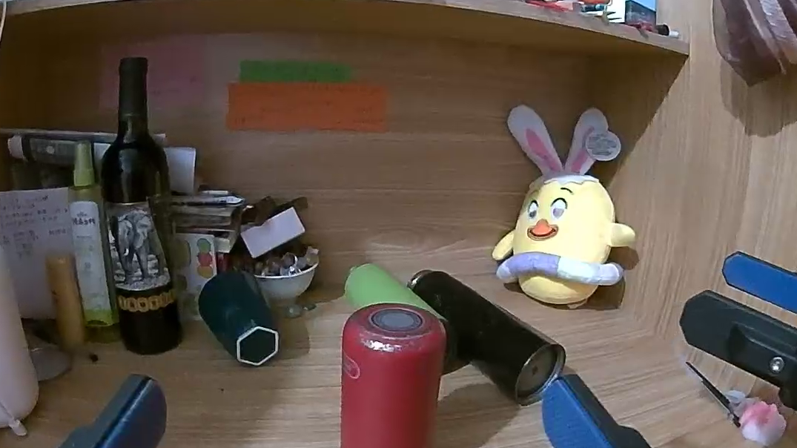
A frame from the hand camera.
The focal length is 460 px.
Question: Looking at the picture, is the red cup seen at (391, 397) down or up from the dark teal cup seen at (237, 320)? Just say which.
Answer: down

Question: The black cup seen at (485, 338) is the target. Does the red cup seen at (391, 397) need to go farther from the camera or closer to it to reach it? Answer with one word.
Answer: farther

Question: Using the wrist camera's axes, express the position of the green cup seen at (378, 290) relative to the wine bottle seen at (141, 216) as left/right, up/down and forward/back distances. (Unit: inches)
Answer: right: 8.8 inches, down: 2.9 inches, forward: 3.7 inches

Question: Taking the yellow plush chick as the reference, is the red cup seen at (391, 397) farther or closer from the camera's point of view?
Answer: closer

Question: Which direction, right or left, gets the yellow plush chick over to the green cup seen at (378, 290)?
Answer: left

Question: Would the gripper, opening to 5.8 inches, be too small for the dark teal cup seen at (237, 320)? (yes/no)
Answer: no

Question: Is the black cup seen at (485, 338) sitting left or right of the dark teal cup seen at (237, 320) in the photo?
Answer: right

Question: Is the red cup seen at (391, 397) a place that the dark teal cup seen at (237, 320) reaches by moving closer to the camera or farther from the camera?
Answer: closer

